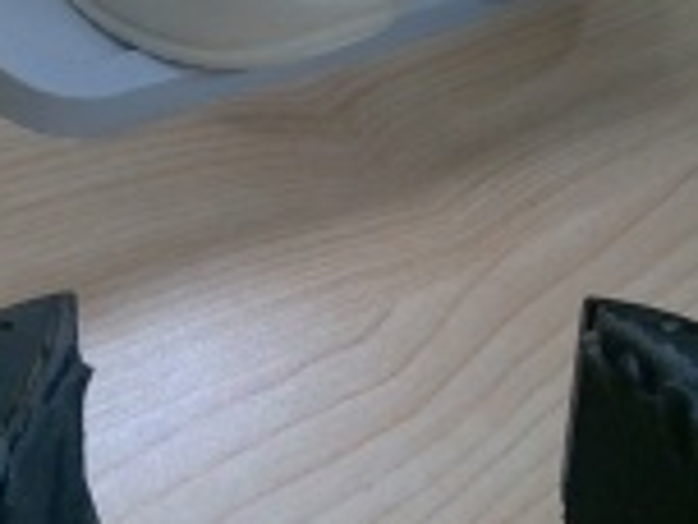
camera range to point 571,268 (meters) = 0.252
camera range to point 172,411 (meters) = 0.181
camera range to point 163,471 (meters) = 0.174
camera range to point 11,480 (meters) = 0.072
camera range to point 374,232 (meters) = 0.228
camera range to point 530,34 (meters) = 0.294
